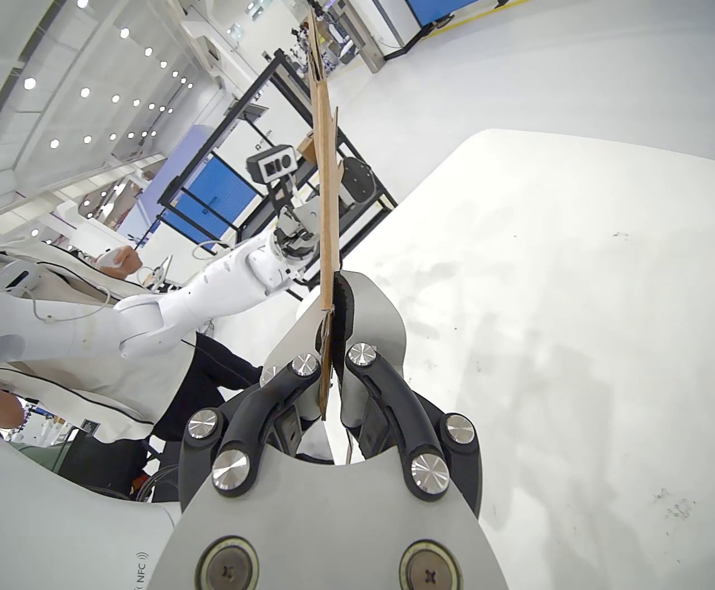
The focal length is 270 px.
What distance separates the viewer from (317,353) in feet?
0.319

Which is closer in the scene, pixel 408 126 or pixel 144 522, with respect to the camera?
pixel 144 522

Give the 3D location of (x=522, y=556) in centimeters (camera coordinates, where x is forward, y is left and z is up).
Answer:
(20.7, -16.3, -22.4)

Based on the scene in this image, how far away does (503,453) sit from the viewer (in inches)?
10.15

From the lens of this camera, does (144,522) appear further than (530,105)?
No

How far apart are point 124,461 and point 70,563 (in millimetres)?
1490

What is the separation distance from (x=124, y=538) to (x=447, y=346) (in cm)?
41.7

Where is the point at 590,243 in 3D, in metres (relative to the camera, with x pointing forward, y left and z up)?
(0.293, -0.309, 0.062)

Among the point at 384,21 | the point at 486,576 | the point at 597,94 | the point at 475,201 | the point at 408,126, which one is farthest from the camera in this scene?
the point at 384,21

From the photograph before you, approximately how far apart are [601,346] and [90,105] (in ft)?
20.632

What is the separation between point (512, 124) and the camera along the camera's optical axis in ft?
4.789

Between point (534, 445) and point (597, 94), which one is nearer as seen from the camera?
point (534, 445)

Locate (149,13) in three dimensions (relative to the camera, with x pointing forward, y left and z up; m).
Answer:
(3.605, 2.751, 4.272)

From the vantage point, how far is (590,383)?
0.771ft

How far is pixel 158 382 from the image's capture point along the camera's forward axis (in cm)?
73.6

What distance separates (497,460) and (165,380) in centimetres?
80.5

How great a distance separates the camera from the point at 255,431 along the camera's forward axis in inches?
2.65

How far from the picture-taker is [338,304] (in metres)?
0.124

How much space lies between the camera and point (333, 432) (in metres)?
0.417

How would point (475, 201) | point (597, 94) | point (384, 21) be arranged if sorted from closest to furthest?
point (475, 201)
point (597, 94)
point (384, 21)

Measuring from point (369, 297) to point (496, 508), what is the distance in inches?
10.90

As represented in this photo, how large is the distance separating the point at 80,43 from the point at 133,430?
17.073ft

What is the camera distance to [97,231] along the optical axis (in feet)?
13.851
